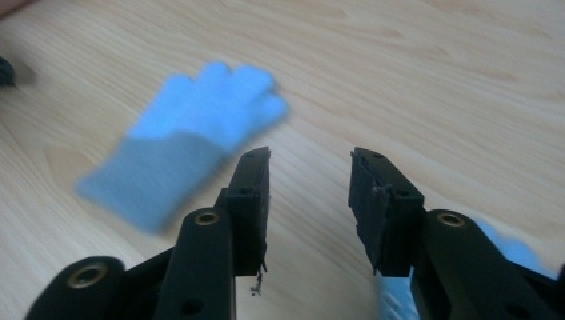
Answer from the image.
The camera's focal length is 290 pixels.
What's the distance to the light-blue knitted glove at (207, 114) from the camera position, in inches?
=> 7.4 inches.
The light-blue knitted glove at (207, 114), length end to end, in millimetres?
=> 131 millimetres.
